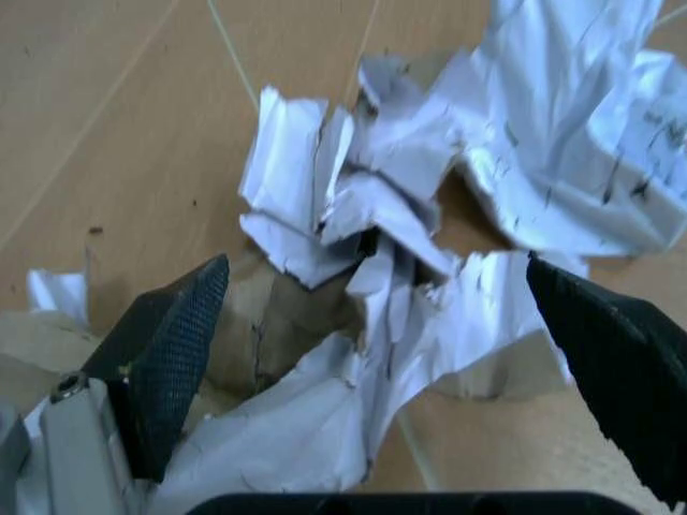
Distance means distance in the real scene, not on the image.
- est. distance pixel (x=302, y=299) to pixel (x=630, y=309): 126 millimeters
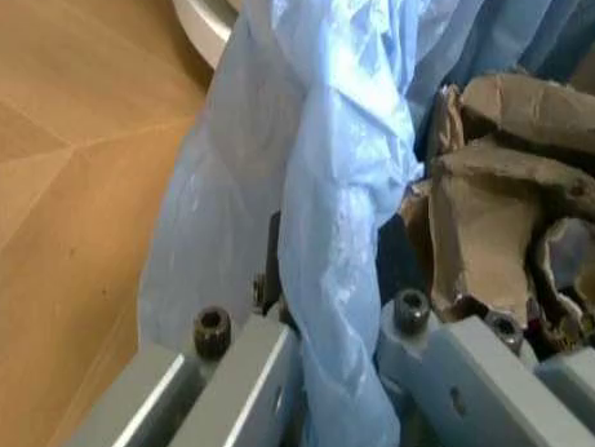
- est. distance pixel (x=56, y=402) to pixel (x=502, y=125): 414 millimeters
